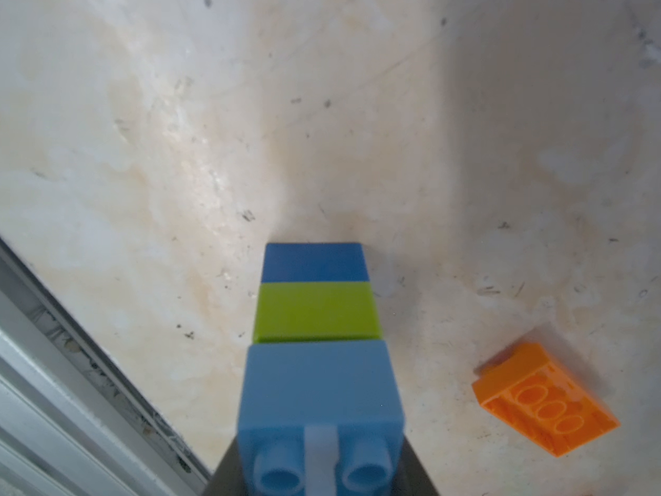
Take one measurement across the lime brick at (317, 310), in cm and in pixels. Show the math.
True size ≈ 3.0 cm
Edges: (256, 312), (375, 310)
Apparent size = √((375 − 256)² + (312 − 310)²) = 119 px
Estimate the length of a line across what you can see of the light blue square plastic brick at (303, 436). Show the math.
True size ≈ 3.1 cm
Edges: (237, 436), (402, 436)
Apparent size = 402 − 237 = 165 px
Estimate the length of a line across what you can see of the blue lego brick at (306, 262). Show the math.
True size ≈ 3.0 cm
Edges: (264, 263), (365, 261)
Apparent size = √((365 − 264)² + (263 − 261)²) = 101 px
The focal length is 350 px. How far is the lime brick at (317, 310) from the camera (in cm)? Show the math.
Distance = focal length × true size / apparent size = 350 × 3.0 / 119 = 8.8 cm
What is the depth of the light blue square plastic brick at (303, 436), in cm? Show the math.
Distance = focal length × true size / apparent size = 350 × 3.1 / 165 = 6.6 cm
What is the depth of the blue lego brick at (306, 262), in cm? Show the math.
Distance = focal length × true size / apparent size = 350 × 3.0 / 101 = 10.4 cm
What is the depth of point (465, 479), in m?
0.203
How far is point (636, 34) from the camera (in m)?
0.087
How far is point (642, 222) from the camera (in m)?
0.116
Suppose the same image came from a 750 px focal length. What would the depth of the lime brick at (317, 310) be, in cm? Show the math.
Distance = focal length × true size / apparent size = 750 × 3.0 / 119 = 18.9 cm
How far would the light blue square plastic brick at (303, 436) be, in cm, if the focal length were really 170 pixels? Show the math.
Distance = focal length × true size / apparent size = 170 × 3.1 / 165 = 3.2 cm
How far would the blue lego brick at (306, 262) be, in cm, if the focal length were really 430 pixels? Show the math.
Distance = focal length × true size / apparent size = 430 × 3.0 / 101 = 12.8 cm
